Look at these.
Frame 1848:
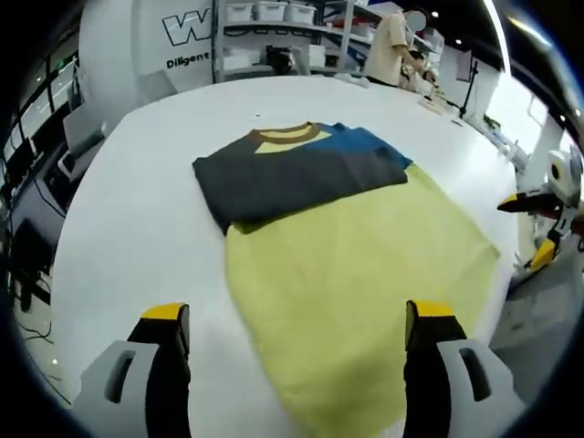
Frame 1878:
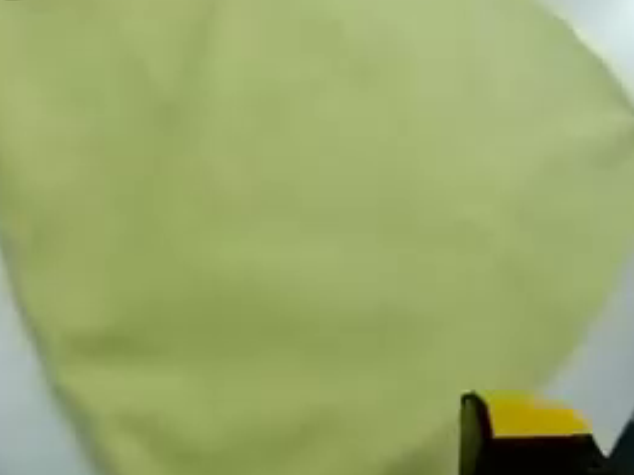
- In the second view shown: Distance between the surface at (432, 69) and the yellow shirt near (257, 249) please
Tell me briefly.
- Just about 13.2 cm.
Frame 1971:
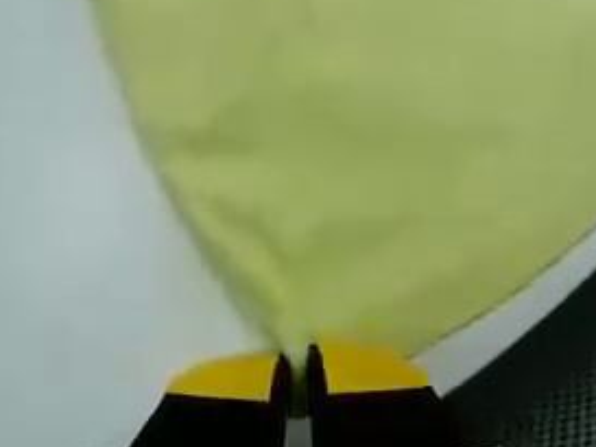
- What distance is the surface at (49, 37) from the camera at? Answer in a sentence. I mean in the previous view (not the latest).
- The camera is 16.3 cm from the surface at (49, 37).
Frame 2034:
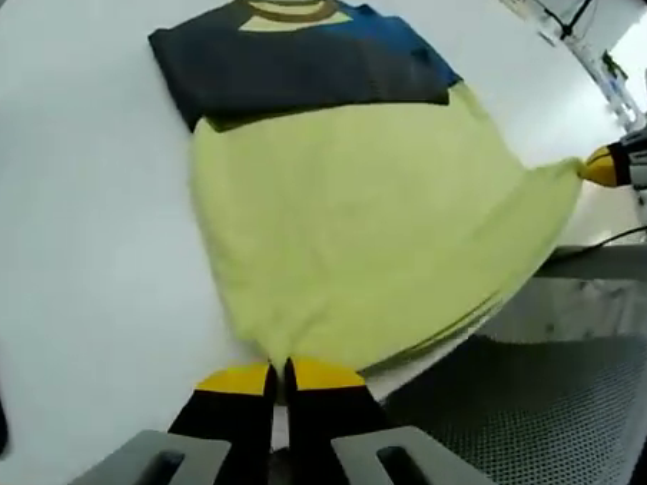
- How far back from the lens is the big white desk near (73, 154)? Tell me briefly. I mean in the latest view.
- 17.0 cm from the camera.
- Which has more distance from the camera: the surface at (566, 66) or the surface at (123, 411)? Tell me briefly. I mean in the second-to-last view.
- Farther: the surface at (566, 66)
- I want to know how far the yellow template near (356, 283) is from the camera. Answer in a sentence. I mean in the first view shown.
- Its depth is about 16.4 cm.
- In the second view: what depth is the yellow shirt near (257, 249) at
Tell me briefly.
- 15.7 cm, roughly.
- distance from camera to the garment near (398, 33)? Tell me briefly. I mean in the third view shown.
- 13.6 cm or so.
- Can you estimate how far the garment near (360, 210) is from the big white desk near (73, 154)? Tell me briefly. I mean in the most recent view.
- Somewhere around 23.0 cm.
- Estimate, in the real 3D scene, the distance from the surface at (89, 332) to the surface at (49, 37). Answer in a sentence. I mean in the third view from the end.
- That's roughly 11.4 cm.
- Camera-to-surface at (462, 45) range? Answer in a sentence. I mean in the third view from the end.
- The depth is 25.2 cm.
